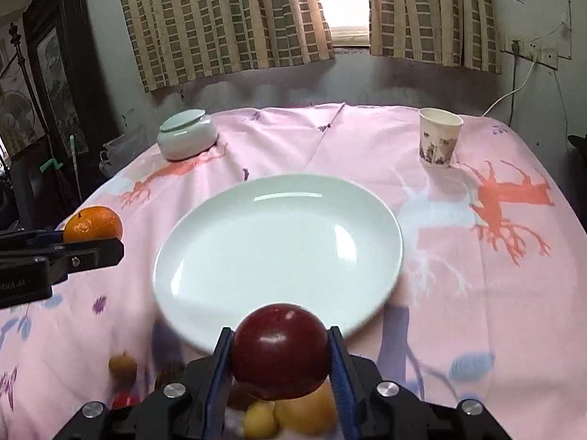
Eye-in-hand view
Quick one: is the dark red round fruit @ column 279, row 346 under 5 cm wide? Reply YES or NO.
YES.
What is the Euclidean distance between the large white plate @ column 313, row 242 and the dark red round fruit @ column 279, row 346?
22.2 cm.
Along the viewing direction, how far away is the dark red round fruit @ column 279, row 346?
9.7 cm.
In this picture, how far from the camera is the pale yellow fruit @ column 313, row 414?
16.8 cm.
